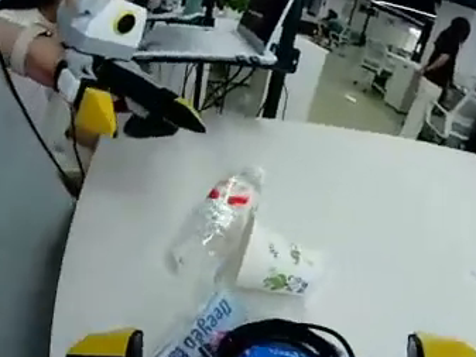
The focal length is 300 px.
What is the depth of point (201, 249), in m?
0.28
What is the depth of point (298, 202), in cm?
43.1
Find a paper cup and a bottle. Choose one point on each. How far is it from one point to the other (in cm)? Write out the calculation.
Paper cup: at (277, 264), depth: about 26.4 cm
Bottle: at (211, 234), depth: about 27.7 cm
Offset in the image plane: about 6.7 cm
Depth offset = 27.7 - 26.4 = 1.3 cm
Total distance = sqrt(offset in the image plane^2 + depth offset^2) = sqrt(6.7^2 + 1.3^2) = 6.8 cm
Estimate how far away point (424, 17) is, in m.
4.09
